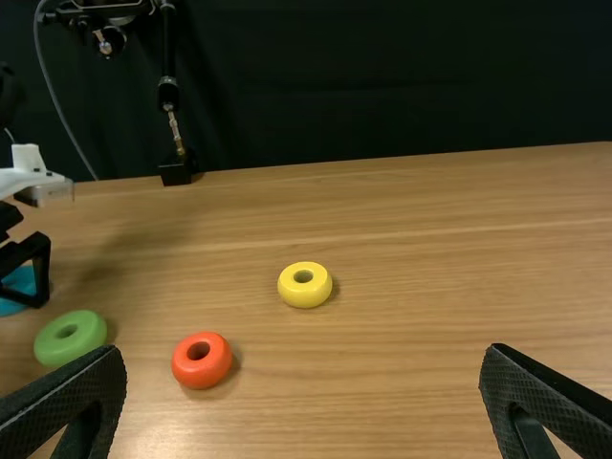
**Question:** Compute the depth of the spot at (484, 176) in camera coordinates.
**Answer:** 51 centimeters

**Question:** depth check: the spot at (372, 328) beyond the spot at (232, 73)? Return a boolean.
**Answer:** false

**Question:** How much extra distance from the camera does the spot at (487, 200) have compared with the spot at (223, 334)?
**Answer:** 14 centimeters

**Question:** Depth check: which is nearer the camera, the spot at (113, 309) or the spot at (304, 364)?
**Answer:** the spot at (304, 364)

